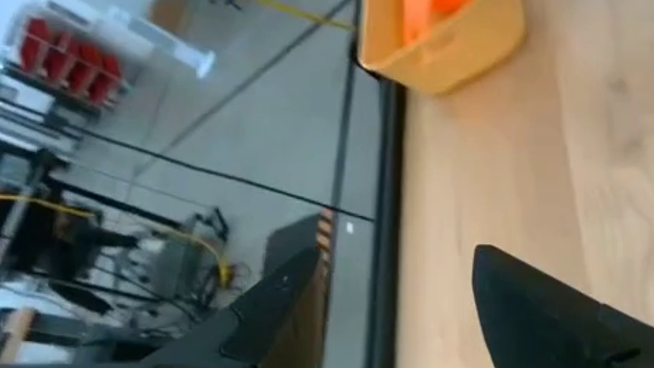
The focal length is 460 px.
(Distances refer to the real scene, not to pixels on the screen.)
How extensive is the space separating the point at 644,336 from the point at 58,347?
8.392 feet

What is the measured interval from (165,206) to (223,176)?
2.565 ft

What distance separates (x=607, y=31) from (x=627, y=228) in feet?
0.509

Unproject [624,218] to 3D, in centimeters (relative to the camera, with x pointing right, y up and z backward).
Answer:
(18.3, -2.1, -26.8)

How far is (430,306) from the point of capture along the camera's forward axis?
35.7 cm

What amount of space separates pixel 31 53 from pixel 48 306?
4173 millimetres

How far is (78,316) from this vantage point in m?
2.308

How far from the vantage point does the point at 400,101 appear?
1.580 ft

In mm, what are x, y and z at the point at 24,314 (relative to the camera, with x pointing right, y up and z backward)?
(-1329, -577, -2096)

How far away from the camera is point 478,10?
349mm

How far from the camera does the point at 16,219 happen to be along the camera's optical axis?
2.261m

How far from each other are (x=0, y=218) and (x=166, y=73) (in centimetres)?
341.2

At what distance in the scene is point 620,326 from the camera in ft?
0.207

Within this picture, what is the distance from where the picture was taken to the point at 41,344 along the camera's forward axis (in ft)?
6.995

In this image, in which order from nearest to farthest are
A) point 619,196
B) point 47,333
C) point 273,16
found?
point 619,196 → point 47,333 → point 273,16

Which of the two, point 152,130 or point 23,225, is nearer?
point 23,225

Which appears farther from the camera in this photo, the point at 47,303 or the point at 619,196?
the point at 47,303

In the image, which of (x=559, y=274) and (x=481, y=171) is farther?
(x=481, y=171)

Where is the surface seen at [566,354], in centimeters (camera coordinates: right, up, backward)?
(3.5, -2.5, -6.4)

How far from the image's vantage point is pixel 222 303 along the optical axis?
2.417m

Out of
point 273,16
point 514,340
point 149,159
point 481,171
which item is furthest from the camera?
point 149,159

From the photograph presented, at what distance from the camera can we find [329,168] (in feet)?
6.975

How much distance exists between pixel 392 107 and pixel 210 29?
4.802 metres
